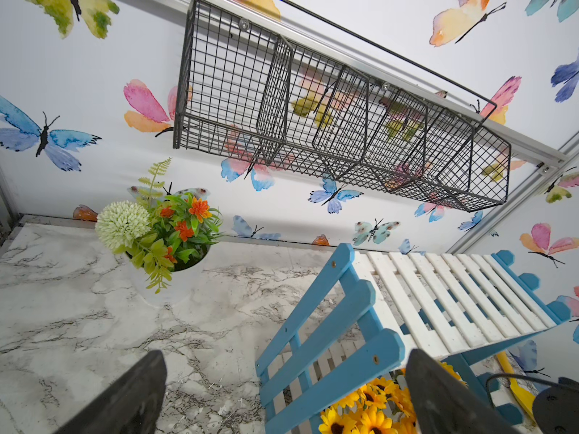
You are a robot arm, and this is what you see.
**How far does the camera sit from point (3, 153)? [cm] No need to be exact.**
38

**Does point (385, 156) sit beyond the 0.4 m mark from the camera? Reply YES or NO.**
YES

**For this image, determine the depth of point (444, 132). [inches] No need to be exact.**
21

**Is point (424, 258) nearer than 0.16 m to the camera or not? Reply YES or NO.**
NO

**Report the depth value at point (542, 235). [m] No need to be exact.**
0.69

